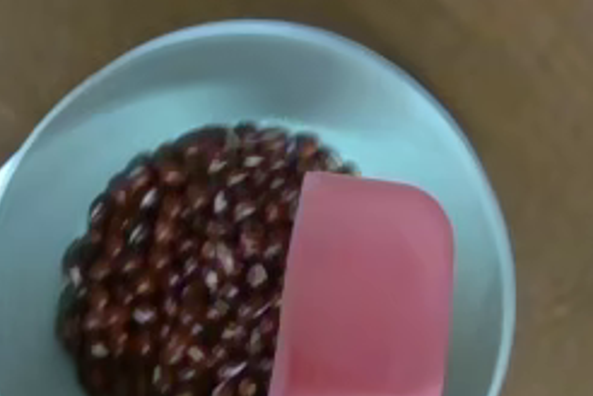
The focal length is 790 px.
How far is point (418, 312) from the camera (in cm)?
11.7
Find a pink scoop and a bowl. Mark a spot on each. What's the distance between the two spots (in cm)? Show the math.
Pink scoop: pixel (357, 382), depth ≈ 11.3 cm
Bowl: pixel (227, 71), depth ≈ 19.0 cm
Gap across the image ≈ 6.6 cm
Depth gap = 19.0 − 11.3 = 7.7 cm
Straight-line distance = √(gap across the image² + depth gap²) = √(6.6² + 7.7²) = 10.1 cm
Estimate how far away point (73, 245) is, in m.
0.202
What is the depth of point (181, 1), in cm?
26.6
